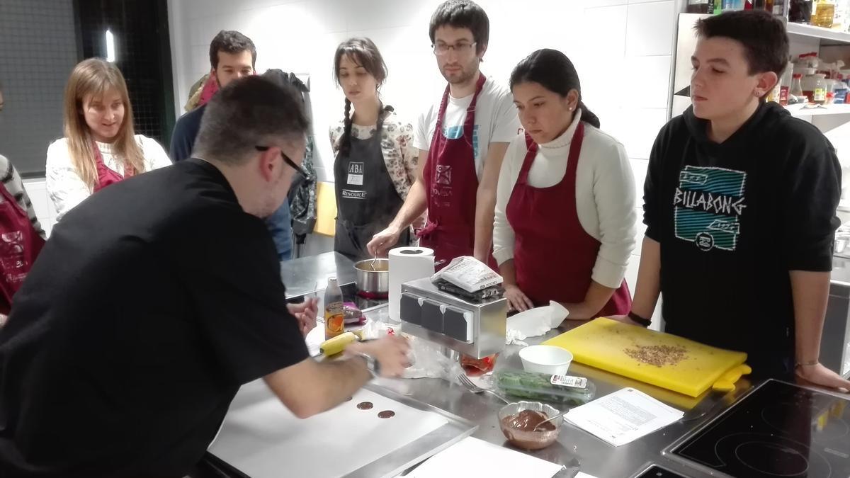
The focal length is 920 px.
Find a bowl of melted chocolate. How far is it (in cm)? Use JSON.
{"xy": [527, 423], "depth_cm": 183.5}
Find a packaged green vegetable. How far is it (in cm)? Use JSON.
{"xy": [545, 387], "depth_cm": 198.3}
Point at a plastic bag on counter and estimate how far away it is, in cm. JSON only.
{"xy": [468, 274], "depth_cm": 213.3}
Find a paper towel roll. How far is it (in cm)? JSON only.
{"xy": [406, 272], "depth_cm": 244.7}
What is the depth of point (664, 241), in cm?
242.3
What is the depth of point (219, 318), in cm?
165.4
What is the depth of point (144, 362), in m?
1.637
